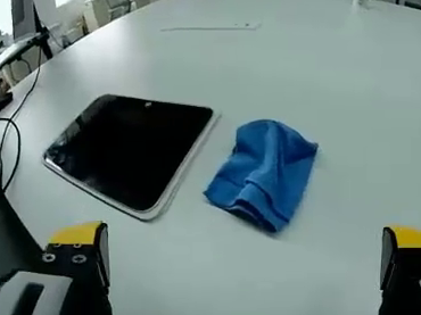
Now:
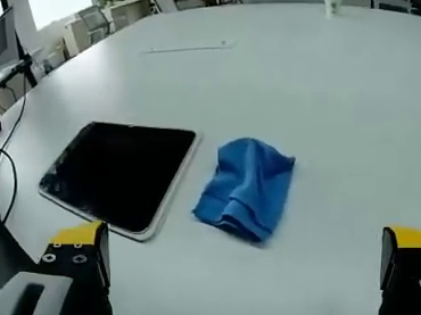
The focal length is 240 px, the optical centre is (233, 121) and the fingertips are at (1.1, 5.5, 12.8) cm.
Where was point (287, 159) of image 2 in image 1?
[310, 145]
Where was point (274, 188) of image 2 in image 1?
[295, 174]
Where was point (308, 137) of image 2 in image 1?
[332, 124]
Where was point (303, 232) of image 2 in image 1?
[320, 224]
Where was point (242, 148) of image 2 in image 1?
[263, 130]
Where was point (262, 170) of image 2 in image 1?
[283, 154]
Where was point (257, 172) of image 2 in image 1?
[277, 157]
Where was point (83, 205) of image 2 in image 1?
[88, 178]
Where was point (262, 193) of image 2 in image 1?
[281, 179]
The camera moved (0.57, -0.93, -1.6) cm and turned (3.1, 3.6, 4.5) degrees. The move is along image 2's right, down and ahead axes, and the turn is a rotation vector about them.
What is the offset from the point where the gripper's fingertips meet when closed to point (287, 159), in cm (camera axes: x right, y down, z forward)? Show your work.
Same point in image 1: (310, 145)
Lens distortion: small
With the camera's turn undone = (310, 145) rotated by (-3.1, -3.6, -4.5) degrees = (296, 152)
Parallax in x = 296 − 287 = 9 px, too small to triangulate
Depth by eye ≈ 24.7 cm
Right of the camera ≈ 5.7 cm
Down from the camera ≈ 4.1 cm
Offset = (right, down, depth) − fingertips = (5.7, 4.1, 24.7) − (1.1, 5.5, 12.8) = (4.6, -1.4, 11.9) cm
Would the fingertips close on that exact spot? no
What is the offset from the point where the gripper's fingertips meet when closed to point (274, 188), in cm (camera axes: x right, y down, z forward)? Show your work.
Same point in image 1: (295, 174)
Lens distortion: small
With the camera's turn undone = (295, 174) rotated by (-3.1, -3.6, -4.5) degrees = (284, 182)
Parallax in x = 284 − 274 = 10 px
Pixels from centre = 284 − 233 = 51 px
Depth = (focal length × move right − pixels from centre × move ahead) ÷ parallax = (240 × 0.57 − 51 × (-1.6)) ÷ 10 = (136.8 − (-81.6)) ÷ 10 = 218.4 ÷ 10 = 21.8 cm
Right of the camera ≈ 3.9 cm
Down from the camera ≈ 6.4 cm
Offset = (right, down, depth) − fingertips = (3.9, 6.4, 21.8) − (1.1, 5.5, 12.8) = (2.8, 0.9, 9.0) cm
Would the fingertips close on that exact spot? no
